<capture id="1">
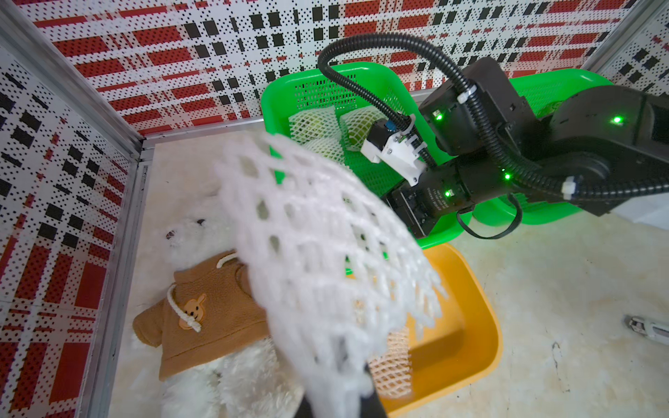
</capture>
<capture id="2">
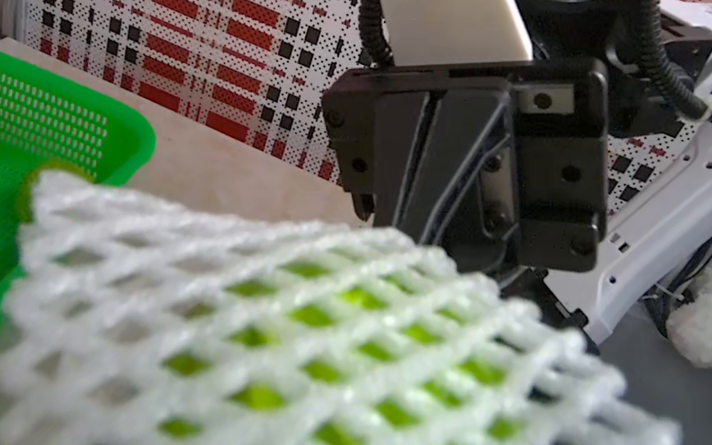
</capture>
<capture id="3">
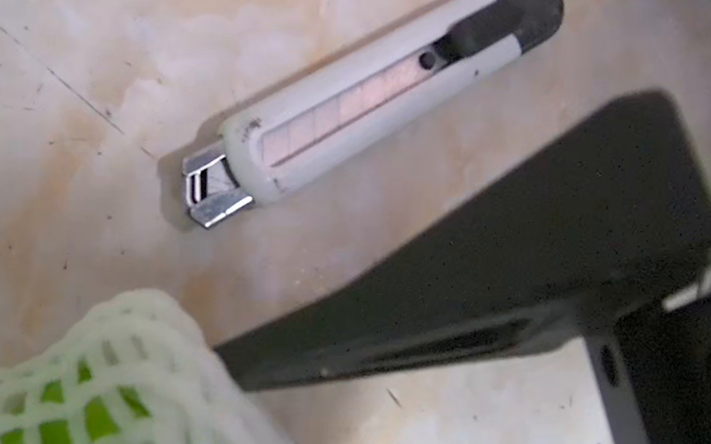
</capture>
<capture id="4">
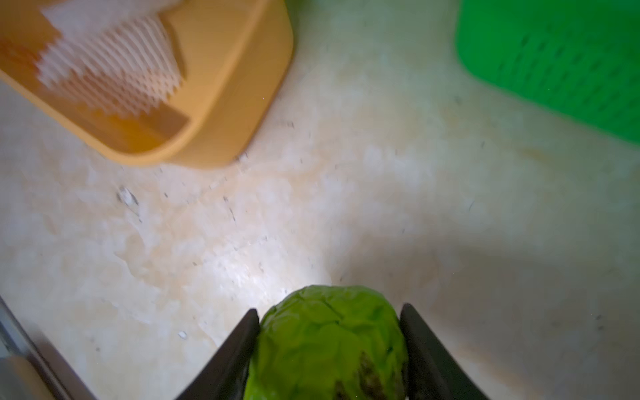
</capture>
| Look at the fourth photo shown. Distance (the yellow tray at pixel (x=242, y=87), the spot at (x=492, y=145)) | 0.169 m. |
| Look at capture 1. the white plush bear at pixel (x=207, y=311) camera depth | 0.275 m. |
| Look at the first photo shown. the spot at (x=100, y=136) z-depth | 0.466 m. |
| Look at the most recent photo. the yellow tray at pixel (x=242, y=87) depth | 0.137 m. |
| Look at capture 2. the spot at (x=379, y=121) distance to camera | 0.185 m. |
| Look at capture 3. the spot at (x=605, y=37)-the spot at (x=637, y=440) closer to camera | The spot at (x=637, y=440). |
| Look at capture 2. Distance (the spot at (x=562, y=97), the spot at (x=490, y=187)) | 0.036 m. |
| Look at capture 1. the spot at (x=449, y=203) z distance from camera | 0.254 m. |
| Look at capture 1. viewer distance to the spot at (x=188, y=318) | 0.270 m. |
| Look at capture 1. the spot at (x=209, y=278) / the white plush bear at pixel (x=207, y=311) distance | 0.036 m. |
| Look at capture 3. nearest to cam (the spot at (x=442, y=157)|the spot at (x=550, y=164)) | The spot at (x=550, y=164). |
